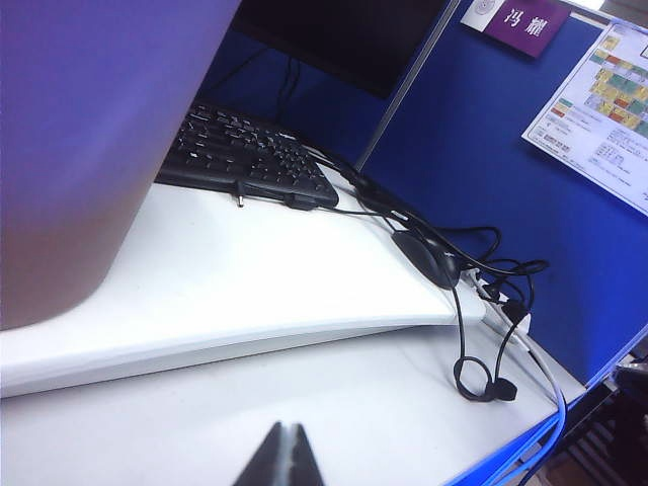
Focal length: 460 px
The image puts the point at x=61, y=103 at a depth of 0.168 meters.
In terms of distance to the camera, between the point at x=334, y=176 and the point at x=74, y=87 the larger belongs to the point at x=334, y=176.
The image puts the point at x=138, y=197 at a depth of 0.243 meters.
The estimated depth of the point at x=489, y=192 from the camera is 0.809 meters.
The vector from the point at x=489, y=192 to the point at x=334, y=176 has a length of 0.288 meters.
The depth of the point at x=381, y=236 is 0.610 meters.
The Euclidean distance from the point at x=138, y=197 to the point at x=381, y=236 measures 0.404 meters.
